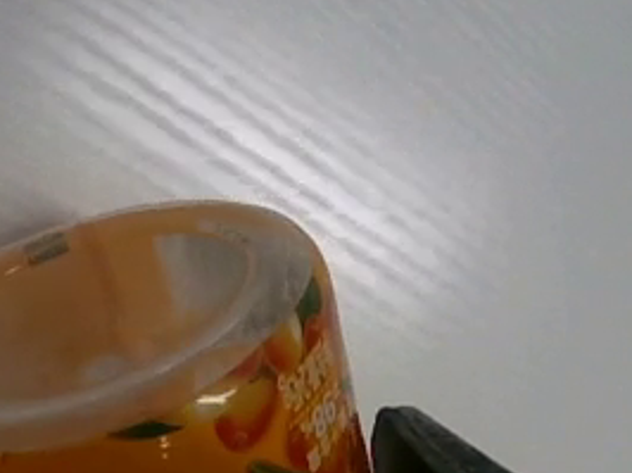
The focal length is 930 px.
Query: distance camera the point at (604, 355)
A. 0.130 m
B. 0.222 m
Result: B.
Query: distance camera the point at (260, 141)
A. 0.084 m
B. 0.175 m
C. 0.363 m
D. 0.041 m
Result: B.
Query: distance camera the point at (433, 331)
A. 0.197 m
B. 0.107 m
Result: A.
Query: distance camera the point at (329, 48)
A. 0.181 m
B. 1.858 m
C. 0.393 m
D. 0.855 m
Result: A.
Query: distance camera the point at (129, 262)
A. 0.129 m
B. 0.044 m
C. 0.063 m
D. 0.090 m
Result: A.
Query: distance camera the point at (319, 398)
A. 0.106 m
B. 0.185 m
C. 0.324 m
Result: A.
